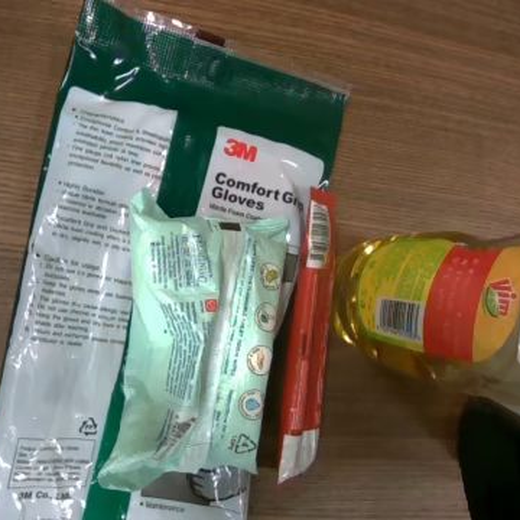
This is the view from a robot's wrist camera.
In a mirrored copy of the camera image, which side of the slim red packet at column 305, row 370 would the pale green wipes pack appear on: right or left?
Answer:
Right.
If x runs from the photo's left edge rightward, is the slim red packet at column 305, row 370's x minus the pale green wipes pack's x negative?
Answer:
No.
For a loop over y counting down from height-1 in top-left-origin pixel coordinates, which is reached first, the slim red packet at column 305, row 370 or the pale green wipes pack?
Answer:
The slim red packet.
